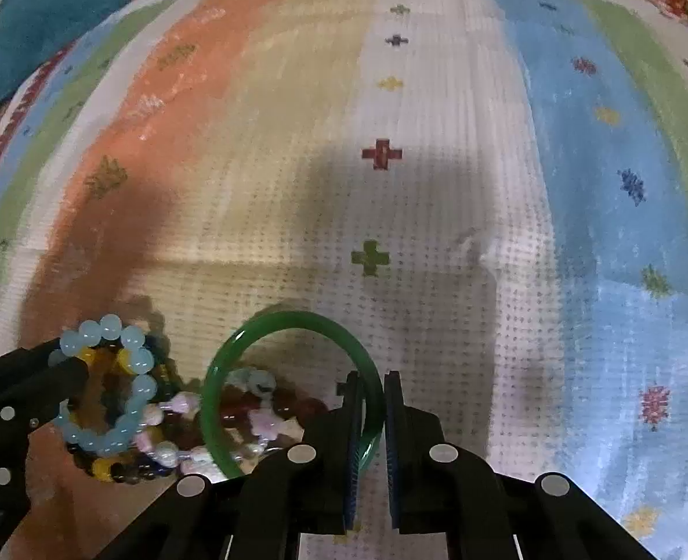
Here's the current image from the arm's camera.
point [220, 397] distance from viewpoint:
5.3 inches.
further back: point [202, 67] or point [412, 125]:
Point [202, 67].
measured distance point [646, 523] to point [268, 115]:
11.8 inches.
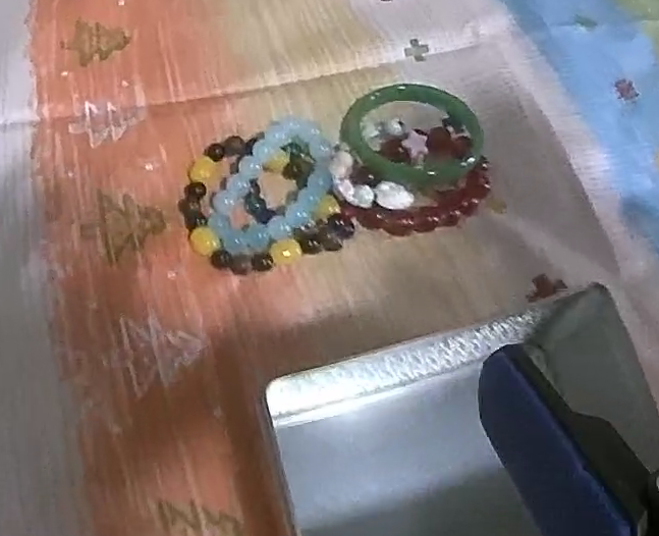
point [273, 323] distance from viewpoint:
11.1 inches.
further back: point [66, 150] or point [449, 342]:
Point [66, 150].
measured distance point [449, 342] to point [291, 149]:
5.8 inches.
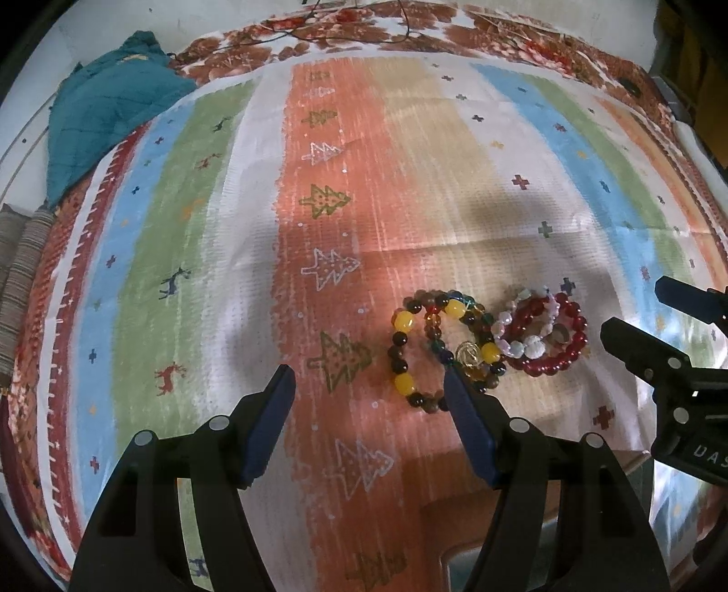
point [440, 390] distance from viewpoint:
6.7 inches.
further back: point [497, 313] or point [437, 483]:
Point [497, 313].
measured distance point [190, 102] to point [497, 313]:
22.9 inches.
